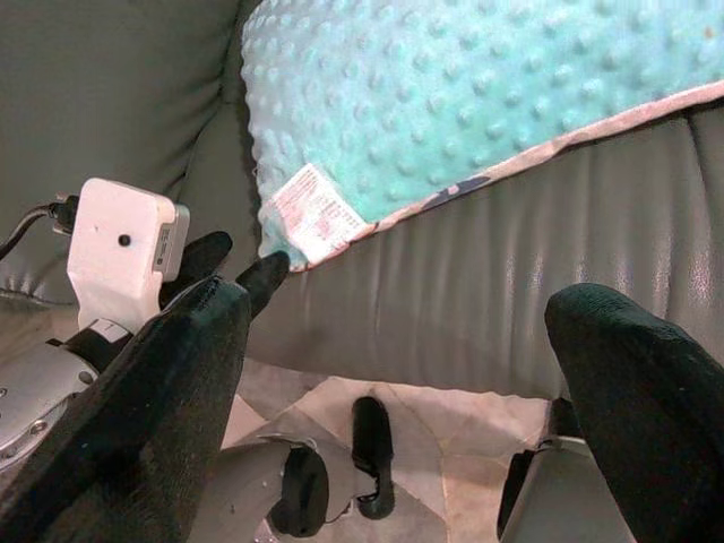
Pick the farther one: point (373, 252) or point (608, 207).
The more distant is point (373, 252).

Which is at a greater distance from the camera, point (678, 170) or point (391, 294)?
The farther one is point (391, 294).

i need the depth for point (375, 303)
About 13.7 inches from the camera.

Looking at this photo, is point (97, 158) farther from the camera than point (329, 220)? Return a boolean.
True

